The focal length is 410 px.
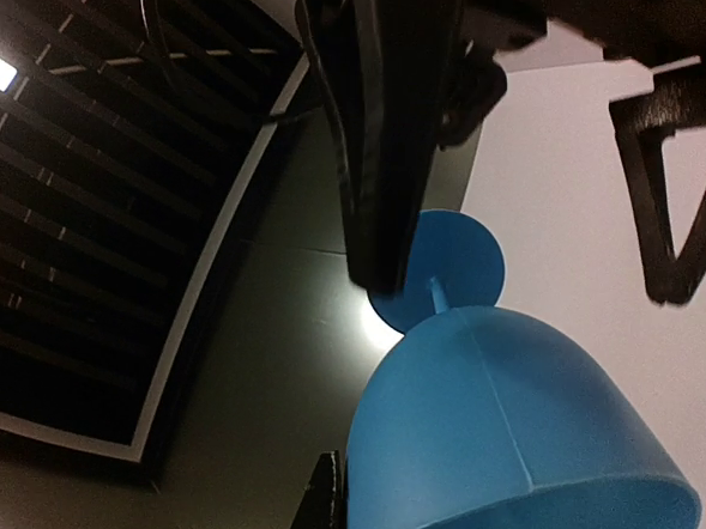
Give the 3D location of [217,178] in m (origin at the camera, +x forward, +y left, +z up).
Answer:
(1.587, 0.555, 0.351)

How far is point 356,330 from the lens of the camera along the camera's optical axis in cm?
93.5

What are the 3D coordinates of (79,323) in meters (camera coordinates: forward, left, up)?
(1.254, 0.999, -0.220)

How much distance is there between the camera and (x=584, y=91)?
69.7cm

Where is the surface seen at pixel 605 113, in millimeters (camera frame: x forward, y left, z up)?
(651, -493, 293)

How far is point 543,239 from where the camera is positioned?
66.2 centimetres

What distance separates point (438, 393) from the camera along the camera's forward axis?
7.2cm

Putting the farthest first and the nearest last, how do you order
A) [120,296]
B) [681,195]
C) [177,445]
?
[120,296], [177,445], [681,195]

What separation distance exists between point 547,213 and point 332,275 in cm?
57.2

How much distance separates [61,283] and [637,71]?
1769 mm

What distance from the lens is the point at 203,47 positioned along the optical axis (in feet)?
4.819

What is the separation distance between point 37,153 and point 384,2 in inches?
60.32

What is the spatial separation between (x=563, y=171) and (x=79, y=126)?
1489 mm

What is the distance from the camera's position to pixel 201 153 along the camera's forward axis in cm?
152.6

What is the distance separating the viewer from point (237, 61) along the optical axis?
158.7cm

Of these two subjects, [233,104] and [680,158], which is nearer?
[680,158]

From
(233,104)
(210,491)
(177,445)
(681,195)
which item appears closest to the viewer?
(681,195)

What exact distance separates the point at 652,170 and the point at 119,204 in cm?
156.1

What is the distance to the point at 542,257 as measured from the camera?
0.652m

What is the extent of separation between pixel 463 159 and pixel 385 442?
0.885 m

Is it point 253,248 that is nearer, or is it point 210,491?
point 210,491

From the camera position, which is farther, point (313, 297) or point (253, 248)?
point (253, 248)

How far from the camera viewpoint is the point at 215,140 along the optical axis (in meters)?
1.554
